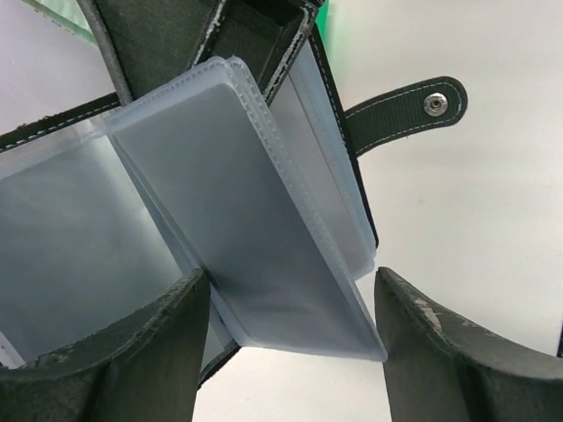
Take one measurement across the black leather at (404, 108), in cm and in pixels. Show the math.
Physical size ~ 2.0 cm
Endpoints: (398, 88), (413, 133)
Size in pixels = sqrt((413 - 398)**2 + (133 - 88)**2) = 47 px
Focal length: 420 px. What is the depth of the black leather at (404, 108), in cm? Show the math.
Distance from the camera = focal length * physical size / size in pixels = 420 * 2.0 / 47 = 17.9 cm
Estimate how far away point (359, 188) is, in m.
0.17
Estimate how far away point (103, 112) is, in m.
0.12
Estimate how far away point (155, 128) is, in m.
0.12
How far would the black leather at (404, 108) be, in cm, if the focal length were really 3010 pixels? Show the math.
Distance from the camera = focal length * physical size / size in pixels = 3010 * 2.0 / 47 = 128.1 cm
